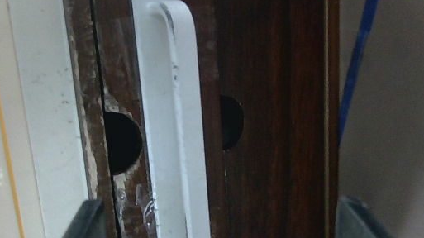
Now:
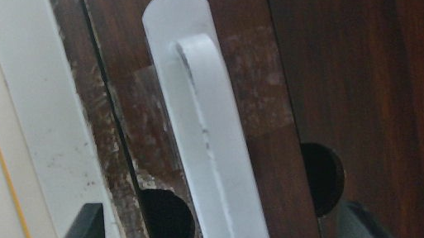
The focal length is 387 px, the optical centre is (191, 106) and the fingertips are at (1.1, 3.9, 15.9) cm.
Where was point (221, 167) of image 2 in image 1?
[182, 94]
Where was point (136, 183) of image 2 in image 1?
[104, 105]
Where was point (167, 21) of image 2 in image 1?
out of view
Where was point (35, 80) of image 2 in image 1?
[34, 9]
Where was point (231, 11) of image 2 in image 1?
out of view
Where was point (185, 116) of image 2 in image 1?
[150, 60]
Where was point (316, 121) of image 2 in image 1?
[232, 80]
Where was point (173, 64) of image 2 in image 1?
[148, 18]
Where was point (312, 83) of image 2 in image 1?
[233, 53]
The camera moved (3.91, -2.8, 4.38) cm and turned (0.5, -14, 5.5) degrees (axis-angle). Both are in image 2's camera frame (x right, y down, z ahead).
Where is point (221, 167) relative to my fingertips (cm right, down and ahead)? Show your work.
In image 1: (182, 94)
Lens distortion: small
Without the rotation = (182, 94) rotated by (-0.5, 14, -5.5) degrees = (277, 93)
Shift in y = 93 − 167 = -74 px
Pixels from centre = 93 − 106 = -13 px
Depth = (focal length × move down − pixels from centre × move ahead) / shift = (387 × (-2.8) − (-13) × 4.38) / (-74) = (-1083.6 − (-56.94)) / (-74) = -1026.66 / (-74) = 13.9 cm
Right of the camera = (x − centre x) × depth / focal length = (221 − 191) × 13.9 / 387 = 1.1 cm
Down from the camera = (y − centre y) × depth / focal length = (167 − 106) × 13.9 / 387 = 2.2 cm
From the fingertips = (right, down, depth) − fingertips = (1.1, 2.2, 13.9) − (1.1, 3.9, 15.9) = (0.0, -1.7, -2.0) cm
If I closed now, would that point be between the fingertips? no
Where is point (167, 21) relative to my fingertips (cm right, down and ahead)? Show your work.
In image 1: out of view, so can't triangulate
Estimated depth ≈ 16.2 cm
Right of the camera = (x − centre x) × depth / focal length = (167 − 191) × 16.2 / 387 = -1.0 cm
Down from the camera = (y − centre y) × depth / focal length = (21 − 106) × 16.2 / 387 = -3.6 cm
From the fingertips = (right, down, depth) − fingertips = (-1.0, -3.6, 16.2) − (1.1, 3.9, 15.9) = (-2.1, -7.5, 0.3) cm
If I closed now, would that point be between the fingertips? no
